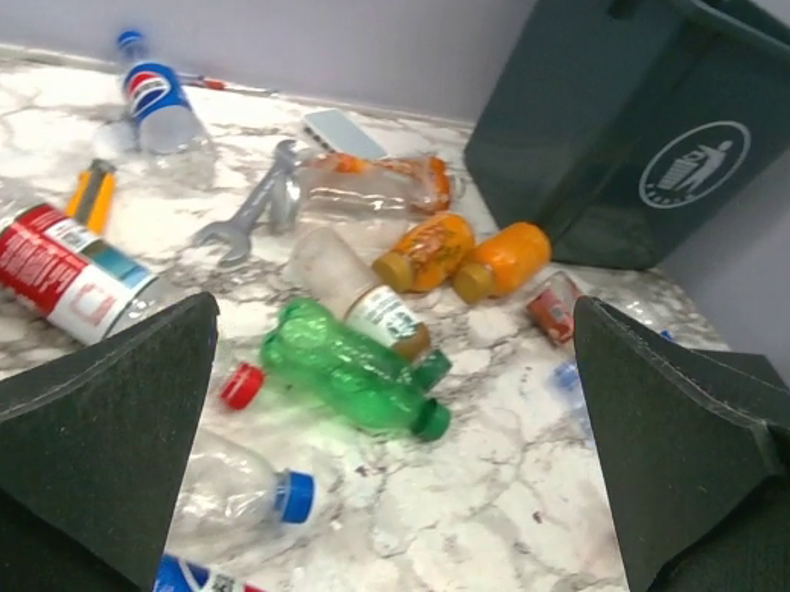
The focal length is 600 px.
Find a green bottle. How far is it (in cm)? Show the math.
Pixel: (314, 352)
Endpoints: (276, 328), (446, 428)
Span in the image = √((446 - 276)² + (428 - 328)²) = 197 px
Physical span ≈ 15.7 cm
Distance = focal length × physical span / span in the image = 600 × 15.7 / 197 = 47.8 cm
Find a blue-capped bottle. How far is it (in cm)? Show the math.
Pixel: (171, 136)
Endpoints: (136, 123), (186, 98)
Span in the image = √((186 - 136)² + (123 - 98)²) = 56 px
Physical span ≈ 5.3 cm
Distance = focal length × physical span / span in the image = 600 × 5.3 / 56 = 56.8 cm
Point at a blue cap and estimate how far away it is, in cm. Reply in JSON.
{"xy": [297, 486], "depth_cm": 36.9}
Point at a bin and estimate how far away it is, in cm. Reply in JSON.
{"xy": [649, 90], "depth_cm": 57.4}
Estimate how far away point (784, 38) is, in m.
0.74
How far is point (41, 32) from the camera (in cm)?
63.3
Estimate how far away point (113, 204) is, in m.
0.52
